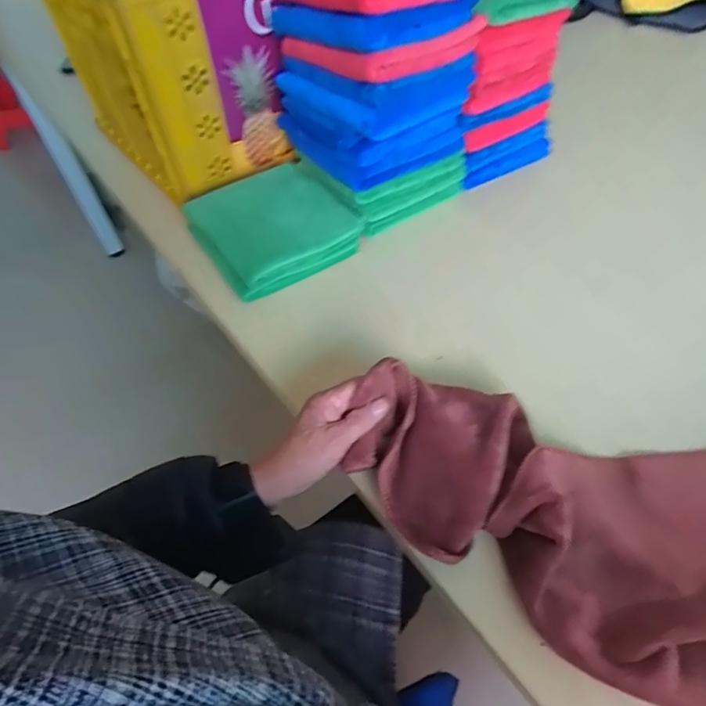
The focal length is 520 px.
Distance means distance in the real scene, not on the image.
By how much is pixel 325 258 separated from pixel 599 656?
1.588ft

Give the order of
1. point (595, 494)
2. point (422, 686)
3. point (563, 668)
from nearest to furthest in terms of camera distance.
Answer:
point (563, 668)
point (595, 494)
point (422, 686)

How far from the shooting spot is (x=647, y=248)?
0.614 meters

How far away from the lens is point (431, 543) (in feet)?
1.323

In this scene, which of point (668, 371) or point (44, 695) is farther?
point (668, 371)

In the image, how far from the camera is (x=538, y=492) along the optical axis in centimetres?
39.1

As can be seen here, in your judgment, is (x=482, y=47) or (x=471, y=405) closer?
(x=471, y=405)

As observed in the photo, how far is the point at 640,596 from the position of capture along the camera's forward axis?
374 mm

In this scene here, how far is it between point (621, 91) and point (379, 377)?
45.75 inches

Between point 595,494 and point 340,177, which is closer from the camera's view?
point 595,494

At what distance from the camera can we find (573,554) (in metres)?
0.389

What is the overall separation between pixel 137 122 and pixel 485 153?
543 millimetres

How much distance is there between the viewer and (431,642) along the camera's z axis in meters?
0.969

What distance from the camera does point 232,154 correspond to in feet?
2.541

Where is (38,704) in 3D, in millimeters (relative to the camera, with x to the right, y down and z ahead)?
(-95, 106, 155)

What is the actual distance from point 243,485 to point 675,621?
1.089ft

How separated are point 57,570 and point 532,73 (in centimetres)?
79.9

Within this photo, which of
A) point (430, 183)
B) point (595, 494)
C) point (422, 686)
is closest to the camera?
point (595, 494)

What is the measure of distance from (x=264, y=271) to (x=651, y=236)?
0.458 metres

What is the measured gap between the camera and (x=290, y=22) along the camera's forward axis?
661 millimetres

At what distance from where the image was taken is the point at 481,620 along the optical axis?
1.283 ft

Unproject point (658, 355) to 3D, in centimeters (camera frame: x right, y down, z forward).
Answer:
(37.7, 0.3, 63.6)

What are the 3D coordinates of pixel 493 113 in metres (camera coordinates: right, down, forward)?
(0.197, -0.336, 0.725)
